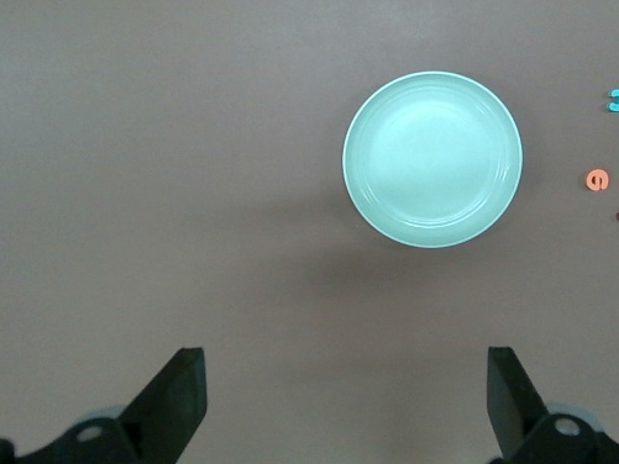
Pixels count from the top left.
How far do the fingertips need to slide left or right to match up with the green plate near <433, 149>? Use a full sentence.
The side offset from the fingertips to the green plate near <433, 149> works out to 7.2 cm to the right.
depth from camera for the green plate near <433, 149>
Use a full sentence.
The z-distance from the camera to the green plate near <433, 149> is 54.6 cm.
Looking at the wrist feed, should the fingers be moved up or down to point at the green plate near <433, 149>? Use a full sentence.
Judging by the wrist camera, the tool tip reaches alignment with the green plate near <433, 149> by moving up.
